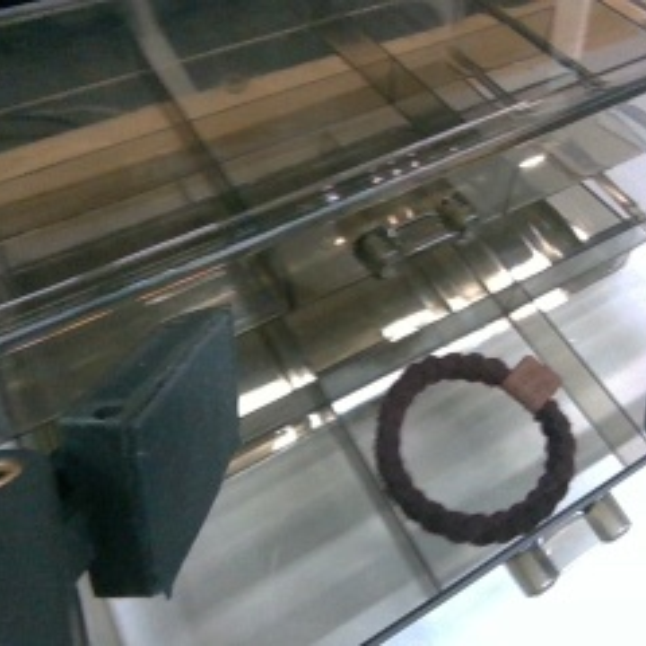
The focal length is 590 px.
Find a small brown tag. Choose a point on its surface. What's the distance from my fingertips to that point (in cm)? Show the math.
Where the fingertips would meet: pixel (440, 362), depth ≈ 11.4 cm
Small brown tag: pixel (531, 383), depth ≈ 17.9 cm
Forward = object depth - fingertip depth = 17.9 - 11.4 = 6.5 cm
Right of the fingertips ≈ 3.4 cm
Down from the fingertips ≈ 1.1 cm
Distance = √(forward² + right² + down²) = √(6.5² + 3.4² + 1.1²) = 7.4 cm
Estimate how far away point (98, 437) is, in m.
0.065
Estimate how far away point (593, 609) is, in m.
0.181
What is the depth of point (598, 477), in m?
0.205
